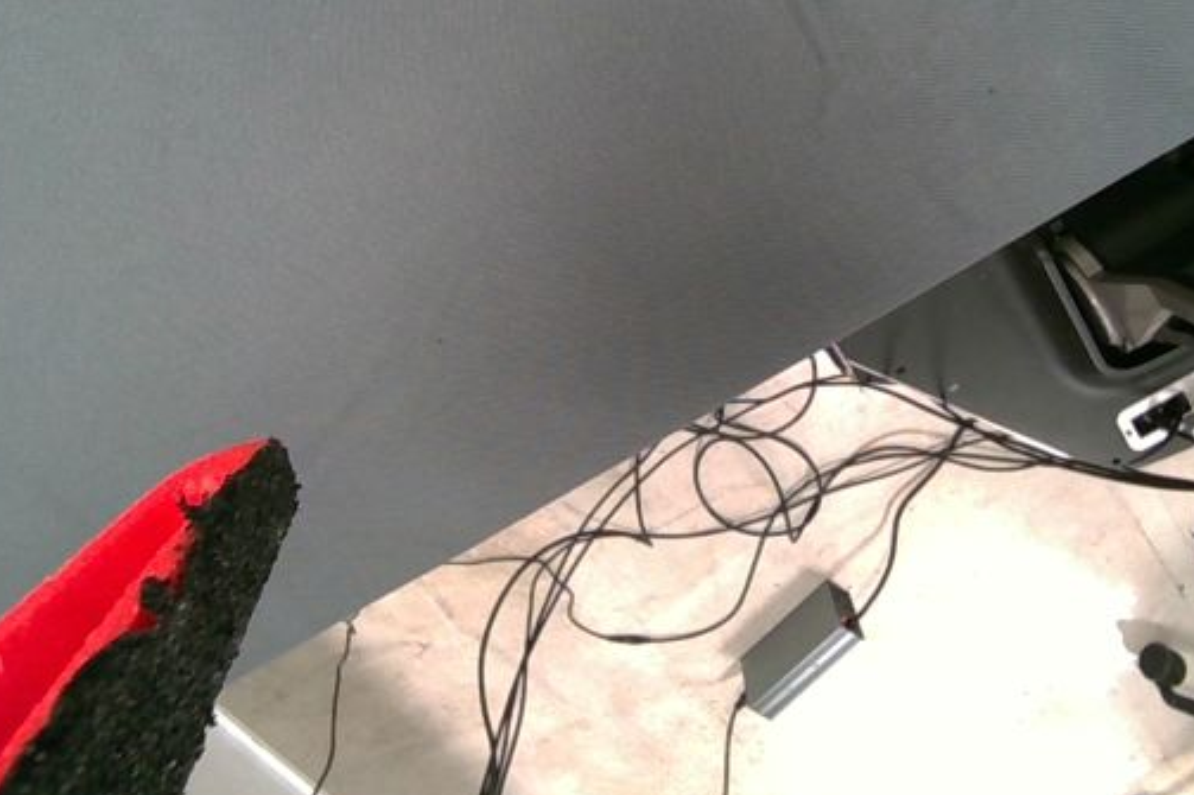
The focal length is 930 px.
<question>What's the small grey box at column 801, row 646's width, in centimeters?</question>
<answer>10.2</answer>
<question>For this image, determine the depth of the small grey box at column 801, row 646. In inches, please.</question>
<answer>55.6</answer>
